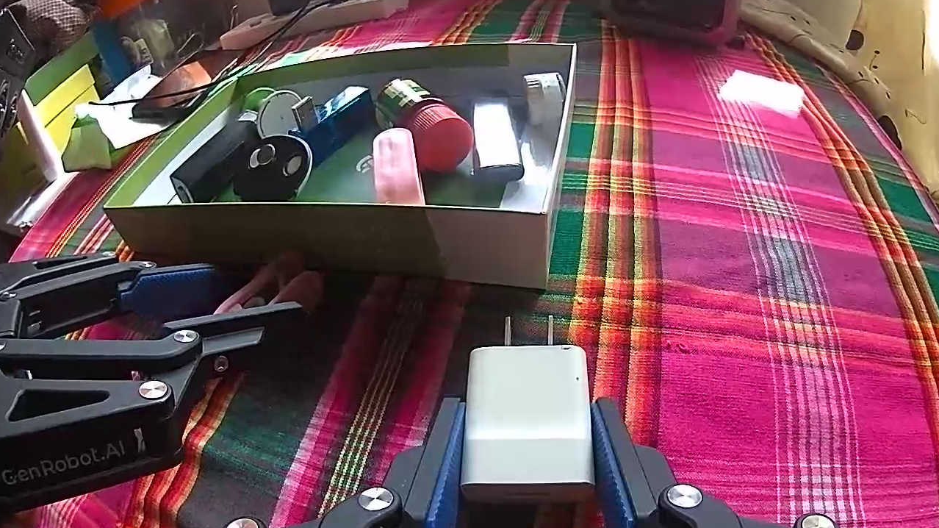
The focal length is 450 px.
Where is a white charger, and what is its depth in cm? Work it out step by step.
Position in the image: (528, 407)
Edges: (466, 409), (589, 409)
Span in pixels = 589 - 466 = 123 px
Physical span ~ 3.1 cm
Distance = focal length * physical span / span in pixels = 450 * 3.1 / 123 = 11.3 cm
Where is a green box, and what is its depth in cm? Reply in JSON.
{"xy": [480, 234], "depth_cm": 14.4}
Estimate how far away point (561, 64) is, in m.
0.23
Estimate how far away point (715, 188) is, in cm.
19.6
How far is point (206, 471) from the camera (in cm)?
11.9
